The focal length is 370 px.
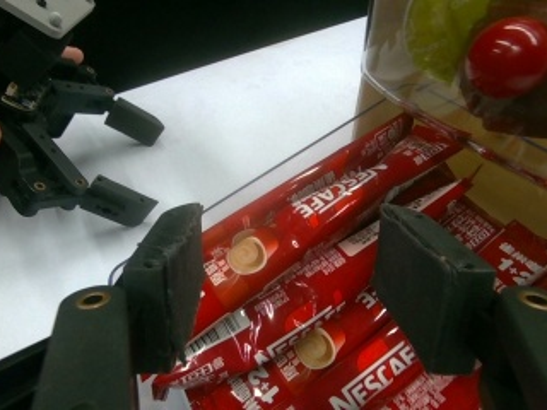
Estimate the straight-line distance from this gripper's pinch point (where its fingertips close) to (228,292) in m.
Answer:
0.032

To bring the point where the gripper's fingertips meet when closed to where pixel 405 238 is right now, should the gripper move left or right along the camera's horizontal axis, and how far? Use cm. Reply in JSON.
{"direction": "right", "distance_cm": 2.6}

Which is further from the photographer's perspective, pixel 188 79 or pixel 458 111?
pixel 188 79

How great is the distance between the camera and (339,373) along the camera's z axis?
0.417ft

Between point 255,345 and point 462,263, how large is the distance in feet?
0.268

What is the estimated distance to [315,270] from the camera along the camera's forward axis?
140 millimetres

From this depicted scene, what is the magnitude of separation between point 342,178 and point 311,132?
0.473ft

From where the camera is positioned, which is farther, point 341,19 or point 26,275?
point 341,19

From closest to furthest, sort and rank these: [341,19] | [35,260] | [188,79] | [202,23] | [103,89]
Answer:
[35,260]
[103,89]
[188,79]
[202,23]
[341,19]

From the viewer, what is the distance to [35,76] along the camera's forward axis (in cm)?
18.6

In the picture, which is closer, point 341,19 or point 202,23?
point 202,23

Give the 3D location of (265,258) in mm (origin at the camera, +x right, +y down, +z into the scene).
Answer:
(-3, 19, 130)

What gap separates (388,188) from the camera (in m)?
0.147

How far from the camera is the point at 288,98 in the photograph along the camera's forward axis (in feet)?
1.119

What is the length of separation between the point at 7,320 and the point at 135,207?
3.52 inches

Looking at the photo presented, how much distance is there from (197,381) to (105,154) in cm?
22.0

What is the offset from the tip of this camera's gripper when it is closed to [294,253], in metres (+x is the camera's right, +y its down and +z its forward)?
(0.004, 0.011, 0.020)

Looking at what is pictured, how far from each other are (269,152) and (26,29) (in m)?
0.168

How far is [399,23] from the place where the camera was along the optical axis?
133mm

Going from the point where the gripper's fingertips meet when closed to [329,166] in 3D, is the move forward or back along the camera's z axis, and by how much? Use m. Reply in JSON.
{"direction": "forward", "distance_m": 0.052}

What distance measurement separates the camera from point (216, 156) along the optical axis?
0.285 meters

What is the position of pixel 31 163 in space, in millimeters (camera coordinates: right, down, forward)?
(-123, -21, 182)

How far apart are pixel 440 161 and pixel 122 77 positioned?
0.356m

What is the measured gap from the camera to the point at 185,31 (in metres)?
0.404

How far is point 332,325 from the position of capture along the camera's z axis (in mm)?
140

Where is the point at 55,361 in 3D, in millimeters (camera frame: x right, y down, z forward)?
(-31, 22, 51)

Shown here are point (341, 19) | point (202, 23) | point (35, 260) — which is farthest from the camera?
point (341, 19)
